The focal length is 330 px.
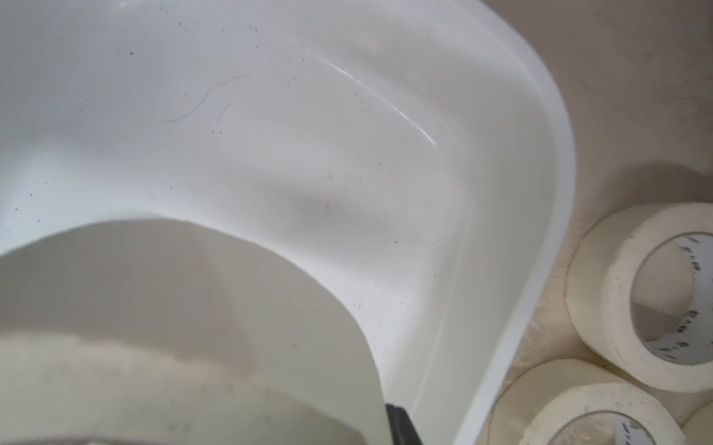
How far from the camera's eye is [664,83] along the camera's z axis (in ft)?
0.825

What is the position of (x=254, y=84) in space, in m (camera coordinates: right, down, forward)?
(-0.071, -0.089, 0.234)

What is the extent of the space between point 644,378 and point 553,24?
0.233 meters

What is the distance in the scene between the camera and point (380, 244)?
0.792 ft

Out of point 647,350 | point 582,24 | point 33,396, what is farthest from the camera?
point 582,24

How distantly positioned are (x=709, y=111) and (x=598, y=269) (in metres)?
0.146

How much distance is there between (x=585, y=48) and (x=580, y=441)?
27.2cm

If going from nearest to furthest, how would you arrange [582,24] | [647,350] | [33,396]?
[33,396] < [647,350] < [582,24]

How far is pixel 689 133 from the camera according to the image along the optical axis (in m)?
0.253

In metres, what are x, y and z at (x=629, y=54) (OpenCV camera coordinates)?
(0.196, -0.112, 0.250)

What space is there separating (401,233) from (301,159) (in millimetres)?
86

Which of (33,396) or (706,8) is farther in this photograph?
(706,8)

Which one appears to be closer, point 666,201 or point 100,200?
point 100,200

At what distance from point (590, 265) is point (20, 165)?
1.308 feet

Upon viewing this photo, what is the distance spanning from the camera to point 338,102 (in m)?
0.237

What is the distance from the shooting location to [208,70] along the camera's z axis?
23.3cm

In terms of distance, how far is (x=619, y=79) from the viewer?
25.0 centimetres

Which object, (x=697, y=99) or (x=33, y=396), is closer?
(x=33, y=396)

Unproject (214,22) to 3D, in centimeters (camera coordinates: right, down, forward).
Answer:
(-9.7, -12.7, 23.1)

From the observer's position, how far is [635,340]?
21.5cm

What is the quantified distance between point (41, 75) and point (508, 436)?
39.4 cm

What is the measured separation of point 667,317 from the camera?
0.254 metres

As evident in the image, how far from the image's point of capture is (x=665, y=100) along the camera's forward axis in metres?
0.252
